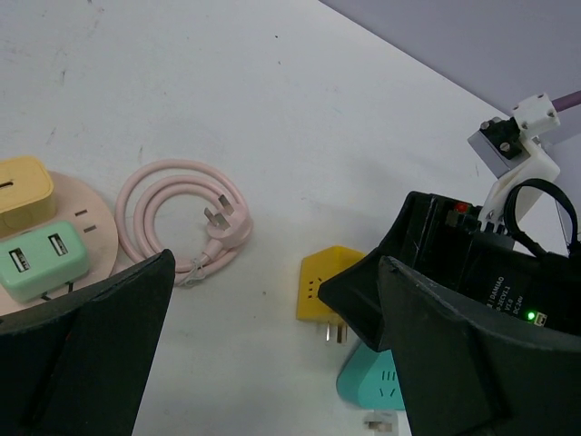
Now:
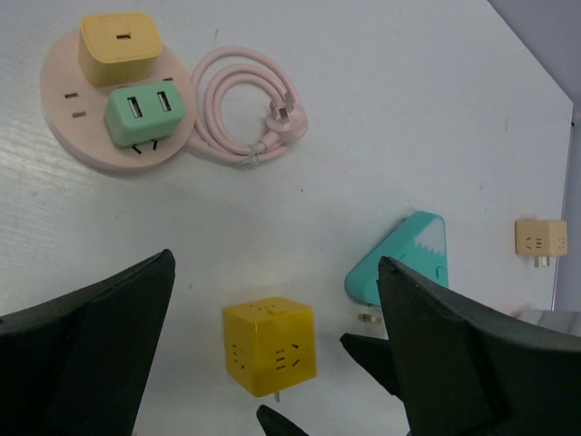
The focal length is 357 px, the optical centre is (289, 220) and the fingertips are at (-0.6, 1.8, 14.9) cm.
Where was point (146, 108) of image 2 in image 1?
[34, 258]
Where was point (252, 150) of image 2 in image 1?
[194, 265]
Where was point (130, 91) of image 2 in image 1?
[14, 242]
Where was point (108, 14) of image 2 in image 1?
out of view
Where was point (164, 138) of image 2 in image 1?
[80, 278]
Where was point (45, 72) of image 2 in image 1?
out of view
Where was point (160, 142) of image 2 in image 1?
[76, 283]
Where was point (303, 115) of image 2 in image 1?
[245, 215]
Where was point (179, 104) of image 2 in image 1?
[77, 242]
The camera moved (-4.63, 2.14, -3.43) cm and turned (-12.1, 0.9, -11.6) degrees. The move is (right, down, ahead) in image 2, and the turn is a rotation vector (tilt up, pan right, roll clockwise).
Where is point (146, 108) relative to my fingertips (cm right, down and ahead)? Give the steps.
Match in image 1: (34, 258)
Lens distortion: small
Corrected for the turn = (34, 258) rotated by (12.1, -0.9, 11.6) degrees = (27, 129)
Shift in x = 27 - 146 = -119 px
Pixels from centre = 27 - 289 = -262 px
Depth = (focal length * move right - pixels from centre * move ahead) / shift = (357 * (-4.63) - (-262) * (-3.43)) / (-119) = (-1652.91 - 898.66) / (-119) = -2551.57 / (-119) = 21.4 cm
Right of the camera = (x - centre x) * depth / focal length = (146 - 289) * 21.4 / 357 = -8.6 cm
Down from the camera = (y - centre y) * depth / focal length = (108 - 220) * 21.4 / 357 = -6.7 cm
From the fingertips = (right, down, depth) - fingertips = (-8.6, -6.7, 21.4) - (-0.6, 1.8, 14.9) = (-8.0, -8.5, 6.5) cm
Between the fingers? no
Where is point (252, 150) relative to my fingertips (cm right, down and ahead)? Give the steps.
Match in image 1: (194, 265)
Lens distortion: small
Corrected for the turn = (194, 265) rotated by (12.1, -0.9, 11.6) degrees = (188, 169)
Shift in x = 188 - 252 = -64 px
Pixels from centre = 188 - 289 = -101 px
Depth = (focal length * move right - pixels from centre * move ahead) / shift = (357 * (-4.63) - (-101) * (-3.43)) / (-64) = (-1652.91 - 346.43) / (-64) = -1999.34 / (-64) = 31.2 cm
Right of the camera = (x - centre x) * depth / focal length = (252 - 289) * 31.2 / 357 = -3.2 cm
Down from the camera = (y - centre y) * depth / focal length = (150 - 220) * 31.2 / 357 = -6.1 cm
From the fingertips = (right, down, depth) - fingertips = (-3.2, -6.1, 31.2) - (-0.6, 1.8, 14.9) = (-2.6, -7.9, 16.3) cm
Between the fingers? no
